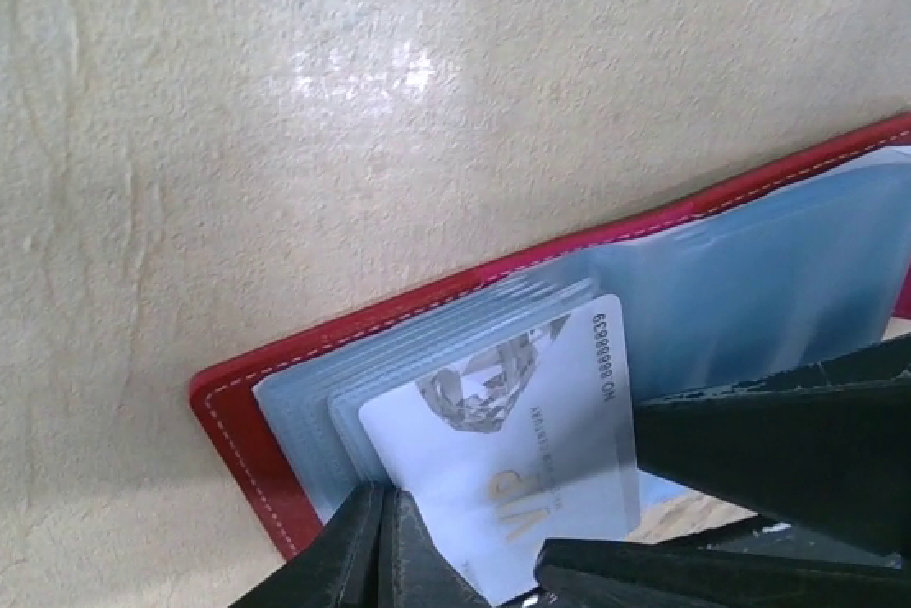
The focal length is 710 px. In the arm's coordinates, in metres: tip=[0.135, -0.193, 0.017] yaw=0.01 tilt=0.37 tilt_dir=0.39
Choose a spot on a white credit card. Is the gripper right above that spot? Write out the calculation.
White credit card: at (499, 436)
Spot straight below the gripper: (365, 457)
Gap right in the picture ≈ 0.025 m
Gap up in the picture ≈ 0.012 m
Picture right, in the arm's axes = (cos(yaw), sin(yaw)) = (cos(0.01), sin(0.01)) = (1.000, 0.010)
Picture up, in the arm's axes = (-sin(yaw), cos(yaw)) = (-0.010, 1.000)
Move = gap right × picture right + gap up × picture up = 0.025 × (1.000, 0.010) + 0.012 × (-0.010, 1.000) = (0.025, 0.012) m
Goal = tip + move = (0.135, -0.193) + (0.025, 0.012) = (0.160, -0.181) m
Length of the move = √(0.025² + 0.012²) = 0.028 m
Lined up (within 0.02 m)? 0.028 ≥ 0.02, so no
